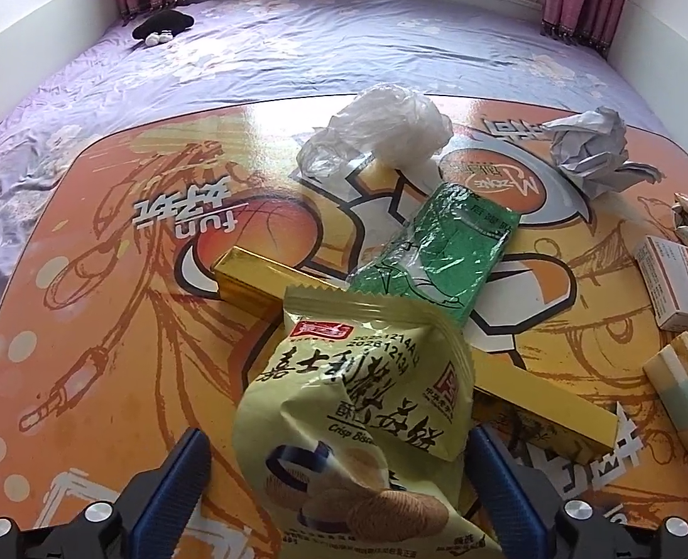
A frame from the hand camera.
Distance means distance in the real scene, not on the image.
spatial distance the point at [144, 29] to the point at [30, 330]: 146.7 centimeters.
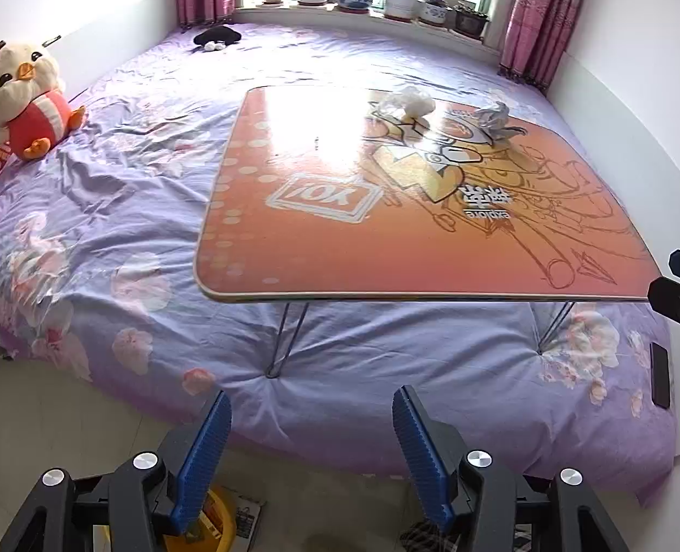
spatial distance the point at [342, 386] to the point at [296, 419]: 7.7 centimeters.
